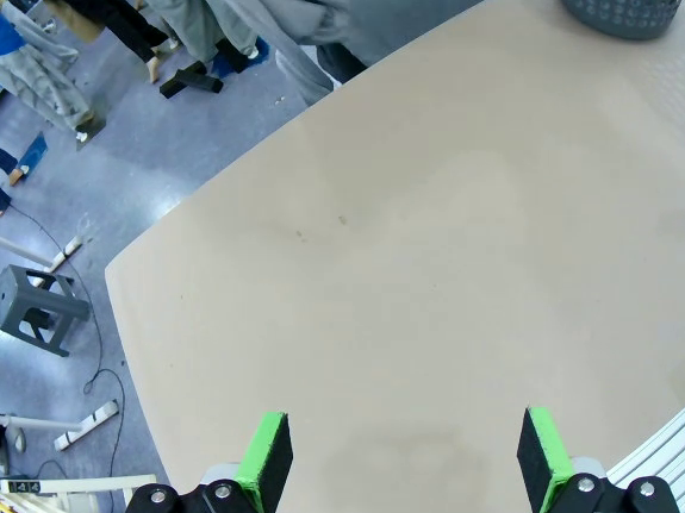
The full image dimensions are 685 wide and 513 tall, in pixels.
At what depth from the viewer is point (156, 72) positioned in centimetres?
216.3

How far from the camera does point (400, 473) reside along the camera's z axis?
1.332 feet

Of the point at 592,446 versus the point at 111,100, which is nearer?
the point at 592,446

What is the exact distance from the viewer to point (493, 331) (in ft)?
1.383

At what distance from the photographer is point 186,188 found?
1847 mm

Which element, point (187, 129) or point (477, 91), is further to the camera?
point (187, 129)

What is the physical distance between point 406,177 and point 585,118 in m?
0.241

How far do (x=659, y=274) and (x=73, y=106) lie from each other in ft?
9.175

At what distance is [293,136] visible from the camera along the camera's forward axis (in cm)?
58.5

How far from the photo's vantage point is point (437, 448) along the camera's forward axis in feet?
1.322

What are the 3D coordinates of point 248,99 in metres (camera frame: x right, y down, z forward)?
(-0.437, -0.739, 1.894)

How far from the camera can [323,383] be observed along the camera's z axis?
464mm

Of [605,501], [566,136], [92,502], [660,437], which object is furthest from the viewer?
[92,502]

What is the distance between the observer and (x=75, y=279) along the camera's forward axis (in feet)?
6.403

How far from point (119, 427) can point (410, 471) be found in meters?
1.660

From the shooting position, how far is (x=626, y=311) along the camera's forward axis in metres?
0.378

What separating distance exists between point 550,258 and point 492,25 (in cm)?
35.7

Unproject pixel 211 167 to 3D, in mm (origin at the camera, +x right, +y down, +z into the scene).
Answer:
(-583, -402, 1836)

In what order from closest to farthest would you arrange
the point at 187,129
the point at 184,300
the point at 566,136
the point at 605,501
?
the point at 605,501 → the point at 566,136 → the point at 184,300 → the point at 187,129

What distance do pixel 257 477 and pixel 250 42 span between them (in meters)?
2.163

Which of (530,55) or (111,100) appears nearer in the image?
(530,55)

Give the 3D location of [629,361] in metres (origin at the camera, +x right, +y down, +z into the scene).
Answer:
(0.294, 0.104, 0.362)

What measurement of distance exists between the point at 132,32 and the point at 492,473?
247.1 cm
